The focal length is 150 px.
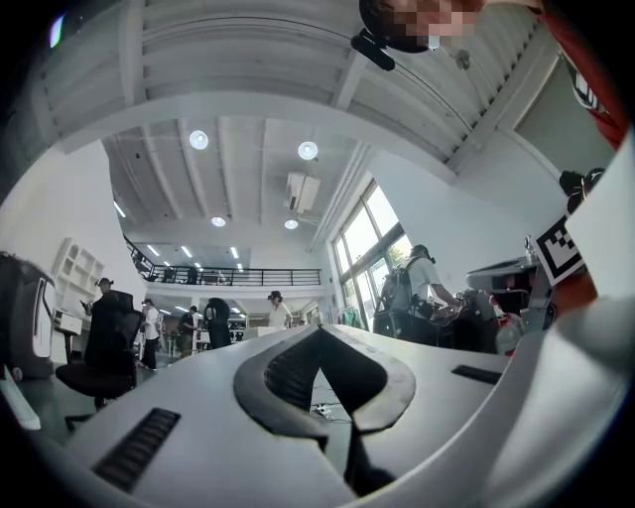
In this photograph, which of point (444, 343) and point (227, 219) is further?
point (227, 219)

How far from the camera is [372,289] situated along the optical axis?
4.20 metres

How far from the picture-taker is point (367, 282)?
441.8 centimetres

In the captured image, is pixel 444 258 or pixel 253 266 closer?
pixel 444 258

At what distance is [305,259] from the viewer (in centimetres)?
742.4

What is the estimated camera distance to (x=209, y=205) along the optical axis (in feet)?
19.61

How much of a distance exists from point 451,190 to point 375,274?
2.90 m

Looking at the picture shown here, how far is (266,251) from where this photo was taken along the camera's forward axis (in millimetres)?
6995

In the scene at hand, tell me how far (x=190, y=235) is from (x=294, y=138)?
6.25 meters

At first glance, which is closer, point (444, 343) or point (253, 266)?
point (444, 343)

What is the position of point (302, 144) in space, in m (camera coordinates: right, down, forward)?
(-0.415, -2.951, 3.642)

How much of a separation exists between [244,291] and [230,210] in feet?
12.07

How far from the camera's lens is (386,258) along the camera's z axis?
3715mm

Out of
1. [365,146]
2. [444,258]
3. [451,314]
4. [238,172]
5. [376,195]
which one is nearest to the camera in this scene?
[451,314]

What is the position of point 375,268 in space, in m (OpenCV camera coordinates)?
(1.691, 0.511, 4.176)

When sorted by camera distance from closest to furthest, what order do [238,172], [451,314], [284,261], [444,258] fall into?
[451,314] → [444,258] → [238,172] → [284,261]

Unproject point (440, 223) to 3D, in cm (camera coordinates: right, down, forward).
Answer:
(205.5, -45.4, 208.6)

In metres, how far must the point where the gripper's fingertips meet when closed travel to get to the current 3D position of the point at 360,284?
5.11

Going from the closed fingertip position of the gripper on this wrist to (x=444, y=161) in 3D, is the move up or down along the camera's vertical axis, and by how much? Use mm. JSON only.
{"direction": "up", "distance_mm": 1484}

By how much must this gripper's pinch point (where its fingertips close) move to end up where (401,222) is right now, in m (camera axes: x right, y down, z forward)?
(1.763, -0.646, 2.787)

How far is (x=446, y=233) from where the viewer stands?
1976mm

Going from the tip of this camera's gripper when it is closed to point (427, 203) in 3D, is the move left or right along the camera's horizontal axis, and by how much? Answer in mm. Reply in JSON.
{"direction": "right", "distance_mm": 1987}

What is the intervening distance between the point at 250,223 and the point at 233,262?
2116 millimetres

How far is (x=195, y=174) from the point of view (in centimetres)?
448.7

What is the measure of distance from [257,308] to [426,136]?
8025 millimetres

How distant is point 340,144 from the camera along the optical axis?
437.9 cm

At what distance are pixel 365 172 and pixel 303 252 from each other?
186.49 inches
